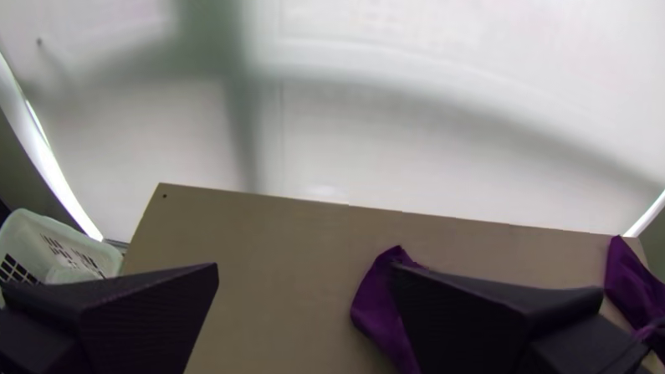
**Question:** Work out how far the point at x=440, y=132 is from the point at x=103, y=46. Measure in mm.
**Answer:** I'd say 522 millimeters.

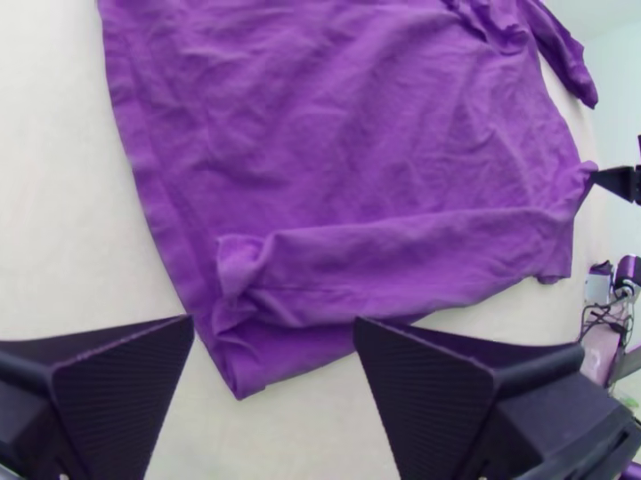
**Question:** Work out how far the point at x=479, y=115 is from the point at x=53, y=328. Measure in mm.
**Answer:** I'd say 384 millimeters.

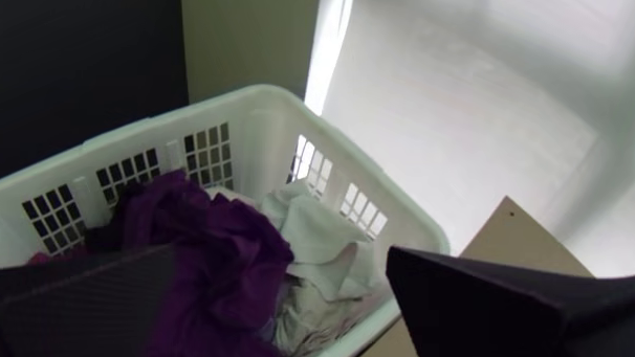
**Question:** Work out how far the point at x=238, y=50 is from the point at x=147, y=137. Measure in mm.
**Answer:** I'd say 448 millimeters.

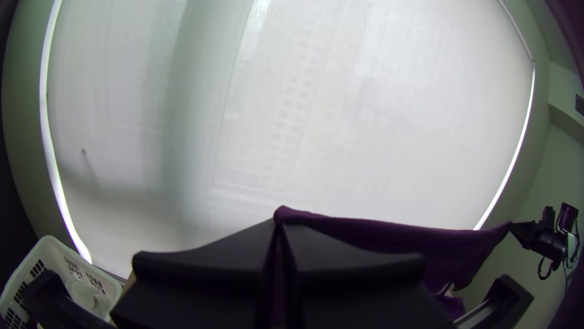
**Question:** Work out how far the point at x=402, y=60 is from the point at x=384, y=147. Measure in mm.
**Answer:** I'd say 219 millimeters.

